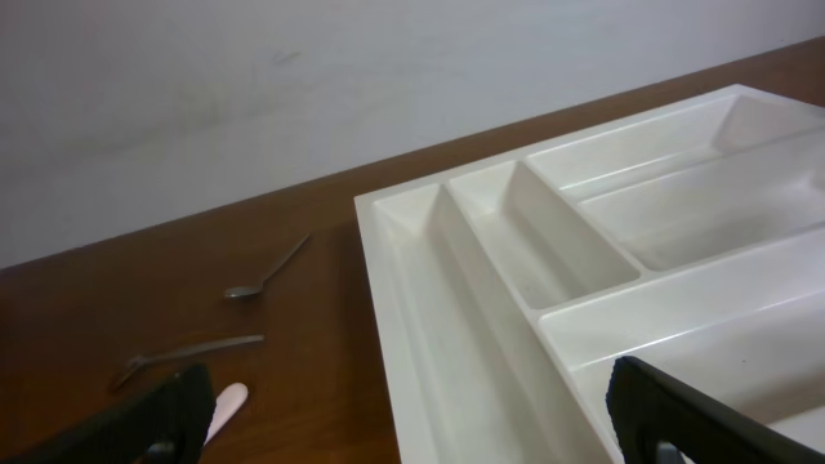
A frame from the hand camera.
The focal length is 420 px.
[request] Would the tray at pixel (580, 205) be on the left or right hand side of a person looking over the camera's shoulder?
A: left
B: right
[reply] B
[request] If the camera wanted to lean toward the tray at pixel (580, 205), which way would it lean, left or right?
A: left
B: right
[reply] B
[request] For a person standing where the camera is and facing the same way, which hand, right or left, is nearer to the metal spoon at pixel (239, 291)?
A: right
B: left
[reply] B
